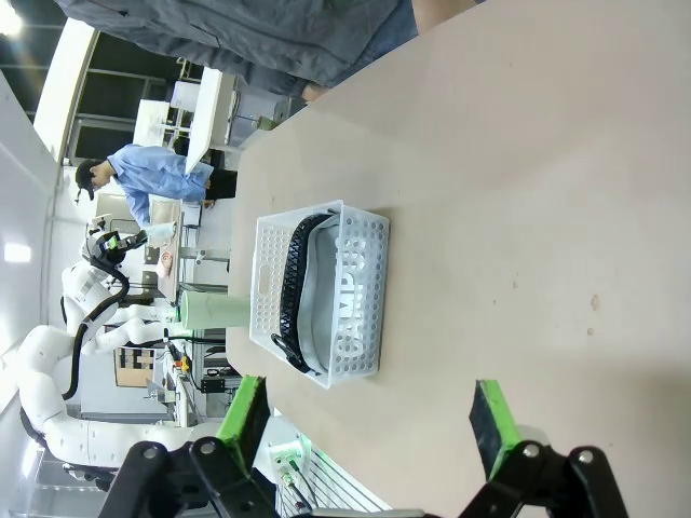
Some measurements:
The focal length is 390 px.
the basket observed depth: 0.459 m
the spot at (x=486, y=335) z-depth: 0.337 m
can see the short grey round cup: nope
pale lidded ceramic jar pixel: not in the image
